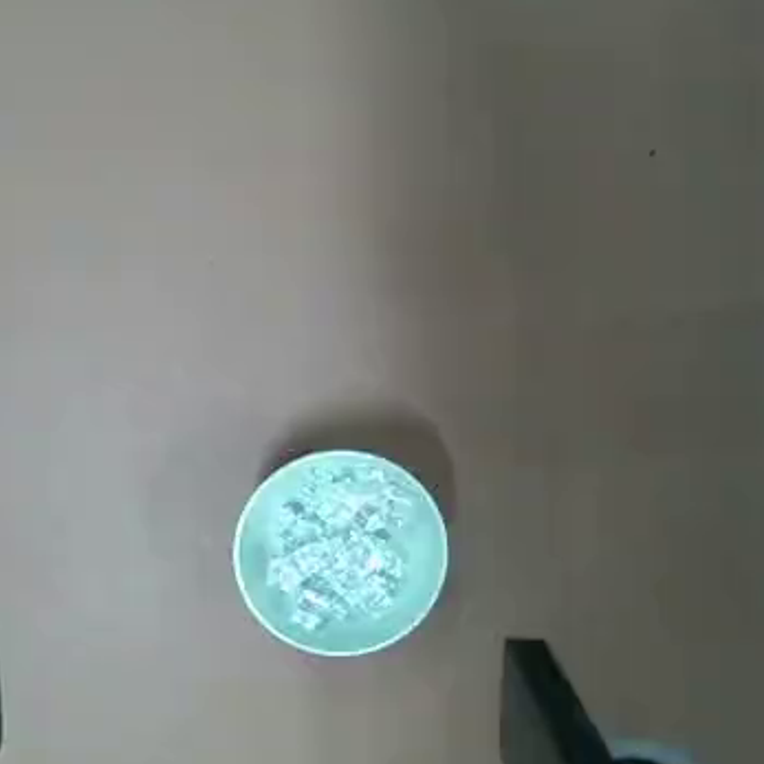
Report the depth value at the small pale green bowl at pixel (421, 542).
Roughly 562 millimeters from the viewpoint.
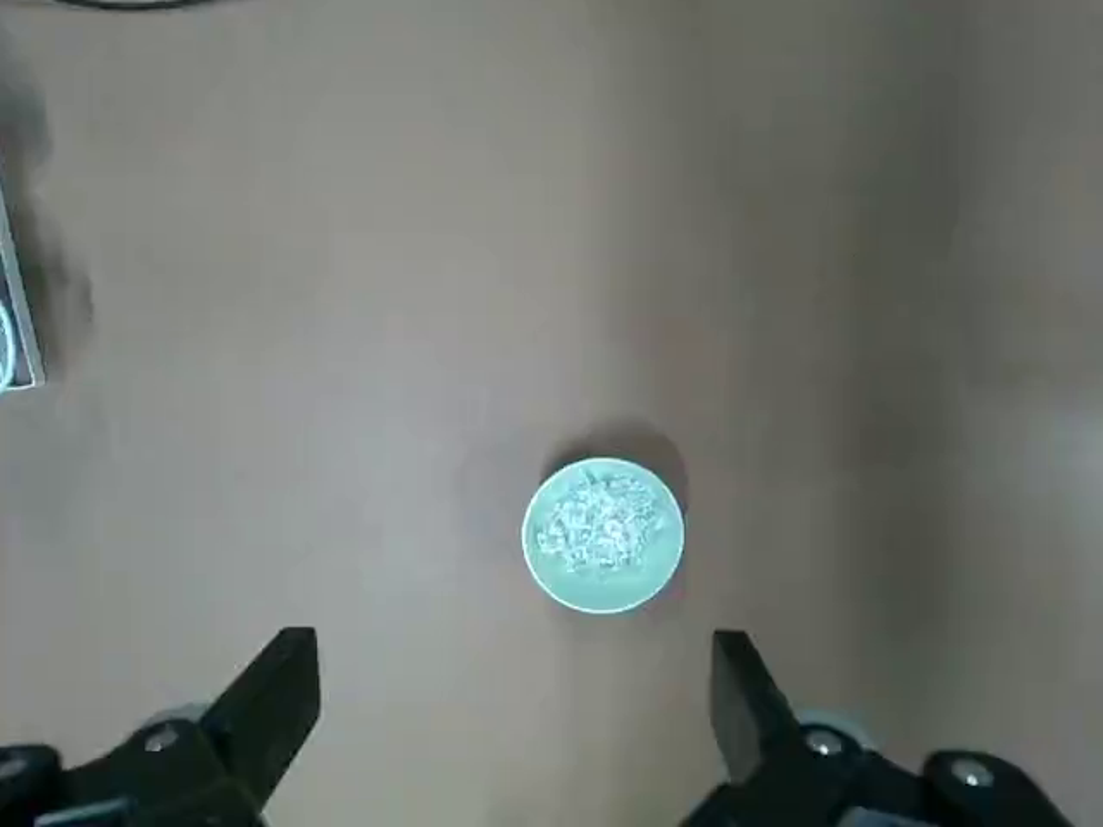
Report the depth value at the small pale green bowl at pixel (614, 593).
Roughly 589 millimeters from the viewpoint.
